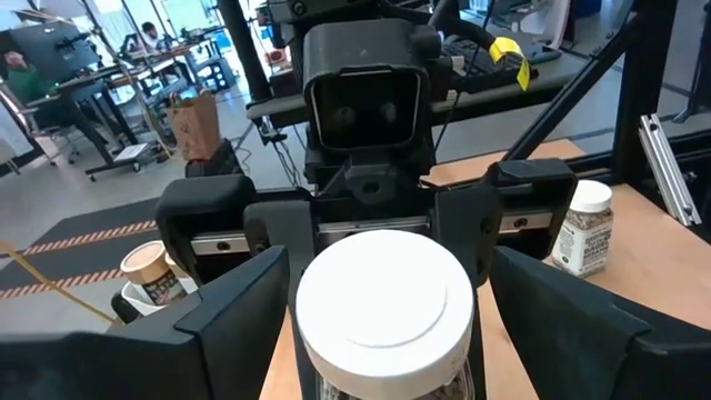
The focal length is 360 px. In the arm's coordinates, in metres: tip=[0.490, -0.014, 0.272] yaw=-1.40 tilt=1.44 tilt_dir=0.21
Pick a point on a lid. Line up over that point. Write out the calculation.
Lid: at (386, 295)
Going straight down, the gripper lands at: (391, 266)
Error right in the image ≈ -0.001 m
Error up in the image ≈ -0.021 m
Image right, in the arm's axes = (cos(yaw), sin(yaw)) = (cos(-1.40), sin(-1.40)) = (0.170, -0.985)
Image up, in the arm's axes = (-sin(yaw), cos(yaw)) = (0.985, 0.170)
Move = error right × image right + error up × image up = -0.001 × (0.170, -0.985) + (-0.021) × (0.985, 0.170) = (-0.021, -0.003) m
Goal = tip + move = (0.490, -0.014) + (-0.021, -0.003) = (0.469, -0.017) m
Distance to move = √((-0.021)² + (-0.003)²) = 0.021 m
Lined up before moving (within 0.02 m)? 0.021 ≥ 0.02, so no
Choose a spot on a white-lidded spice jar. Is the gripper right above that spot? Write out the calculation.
White-lidded spice jar: at (147, 270)
Going straight down, the gripper lands at: (391, 266)
Error right in the image ≈ -0.316 m
Error up in the image ≈ 0.264 m
Image right, in the arm's axes = (cos(yaw), sin(yaw)) = (cos(-1.40), sin(-1.40)) = (0.170, -0.985)
Image up, in the arm's axes = (-sin(yaw), cos(yaw)) = (0.985, 0.170)
Move = error right × image right + error up × image up = -0.316 × (0.170, -0.985) + 0.264 × (0.985, 0.170) = (0.206, 0.356) m
Goal = tip + move = (0.490, -0.014) + (0.206, 0.356) = (0.696, 0.342) m
Distance to move = √(0.206² + 0.356²) = 0.411 m
Lined up (within 0.02 m)? 0.411 ≥ 0.02, so no
